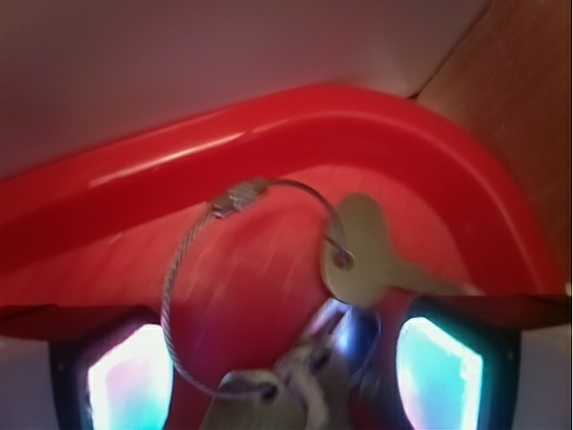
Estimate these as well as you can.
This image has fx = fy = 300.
For this image, determine the depth of pixel (x=44, y=294). No need to be exact.

85 millimeters

